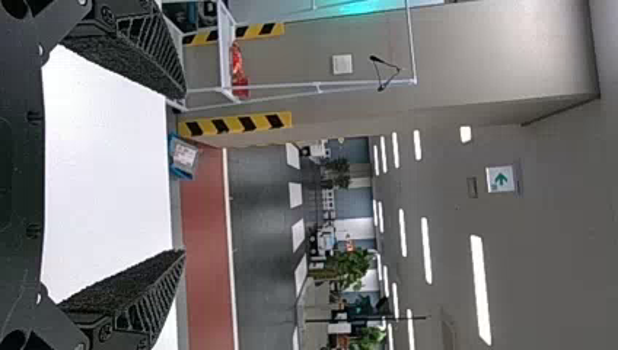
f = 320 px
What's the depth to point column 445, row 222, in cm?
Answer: 500.3 cm
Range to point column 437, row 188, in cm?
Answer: 521.2 cm
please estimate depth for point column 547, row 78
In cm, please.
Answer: 191.8 cm
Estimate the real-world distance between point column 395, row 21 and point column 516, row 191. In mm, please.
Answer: 1953 mm
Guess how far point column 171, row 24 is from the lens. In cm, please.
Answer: 205.1 cm
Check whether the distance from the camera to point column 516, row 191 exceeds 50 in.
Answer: Yes
